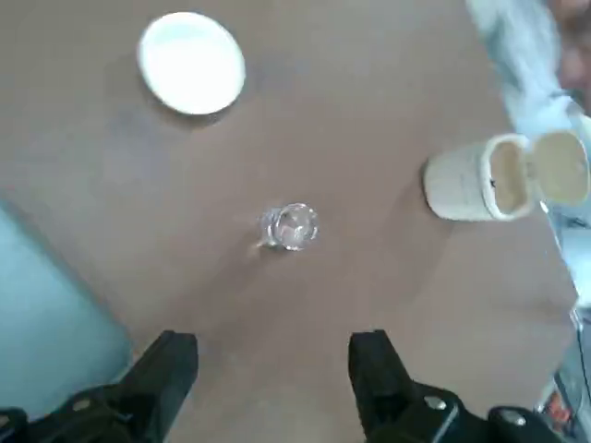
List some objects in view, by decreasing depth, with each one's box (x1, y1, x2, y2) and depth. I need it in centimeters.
white plastic container: [424, 131, 590, 221]; 58.6 cm
white round lid: [529, 131, 590, 205]; 52.1 cm
white round lid: [138, 12, 246, 114]; 45.3 cm

